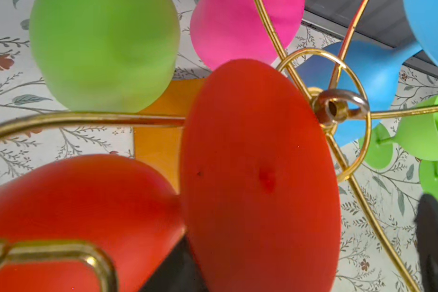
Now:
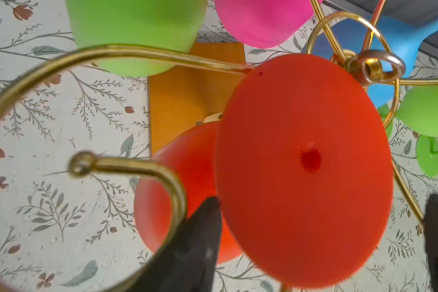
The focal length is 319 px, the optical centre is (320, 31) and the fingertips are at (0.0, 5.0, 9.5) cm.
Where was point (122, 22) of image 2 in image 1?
[92, 68]
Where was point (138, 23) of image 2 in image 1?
[109, 69]
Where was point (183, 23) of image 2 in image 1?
[154, 66]
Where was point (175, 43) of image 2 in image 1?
[147, 85]
